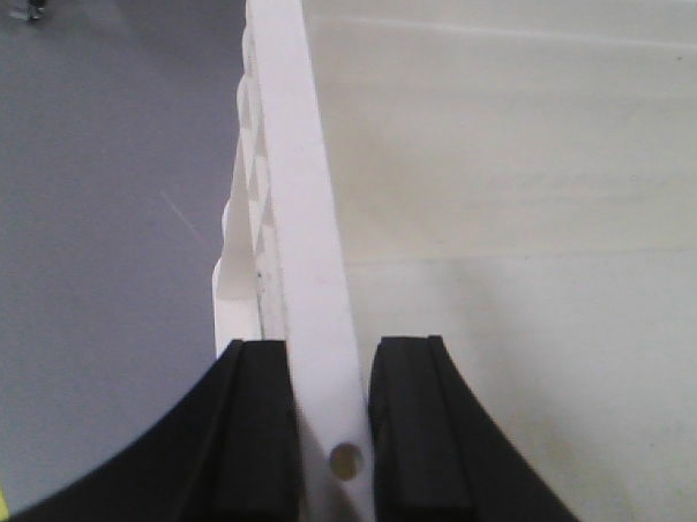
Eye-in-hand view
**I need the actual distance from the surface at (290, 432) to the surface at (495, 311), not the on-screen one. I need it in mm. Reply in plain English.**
Close to 317 millimeters.

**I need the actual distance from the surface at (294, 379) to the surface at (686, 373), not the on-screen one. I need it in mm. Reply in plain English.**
Close to 387 millimeters.

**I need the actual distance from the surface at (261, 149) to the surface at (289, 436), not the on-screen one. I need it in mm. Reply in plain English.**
Close to 92 millimeters.

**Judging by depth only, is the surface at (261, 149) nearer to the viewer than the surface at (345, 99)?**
Yes

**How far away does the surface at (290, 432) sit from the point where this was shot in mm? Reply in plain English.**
Close to 85 millimeters.

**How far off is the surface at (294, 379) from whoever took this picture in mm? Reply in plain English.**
98 millimeters.

